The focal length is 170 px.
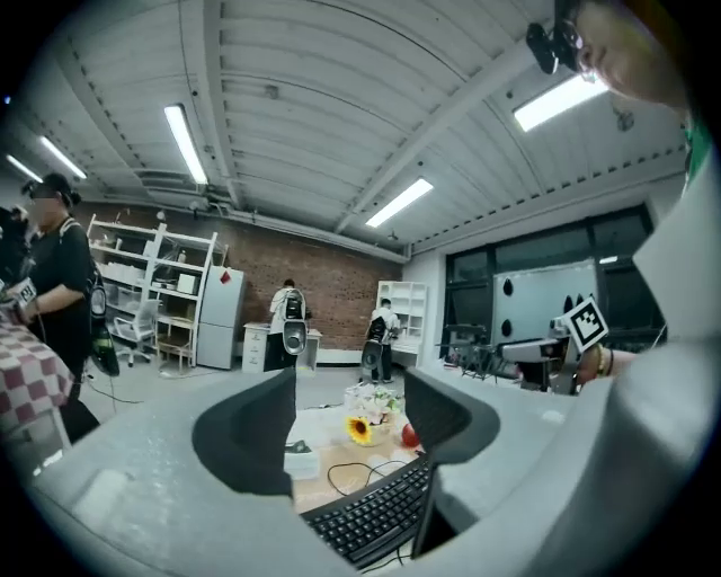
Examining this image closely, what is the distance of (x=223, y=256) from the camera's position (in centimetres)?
256.0

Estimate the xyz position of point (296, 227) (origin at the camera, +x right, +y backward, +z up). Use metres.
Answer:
(-1.099, -2.878, 1.062)

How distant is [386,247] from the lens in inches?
169.16

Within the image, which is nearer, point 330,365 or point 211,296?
point 211,296

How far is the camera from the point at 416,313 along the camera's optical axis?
10.818ft

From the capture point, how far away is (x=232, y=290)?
2.171 m

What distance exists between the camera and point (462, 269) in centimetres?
316.1

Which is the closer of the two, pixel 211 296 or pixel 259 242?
pixel 211 296

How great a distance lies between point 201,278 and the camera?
2071mm

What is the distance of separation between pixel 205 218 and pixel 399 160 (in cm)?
347.8

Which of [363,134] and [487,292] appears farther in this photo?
[487,292]

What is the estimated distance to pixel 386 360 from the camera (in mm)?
2790

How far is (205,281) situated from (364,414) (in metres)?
2.835

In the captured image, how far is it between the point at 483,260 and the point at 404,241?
5.824 ft

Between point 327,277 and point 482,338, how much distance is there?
314.4 cm

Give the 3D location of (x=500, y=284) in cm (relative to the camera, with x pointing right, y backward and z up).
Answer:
(245.0, -242.1, 2.4)

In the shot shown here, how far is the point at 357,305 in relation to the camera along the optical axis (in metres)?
3.728

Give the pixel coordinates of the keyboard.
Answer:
(366, 517)
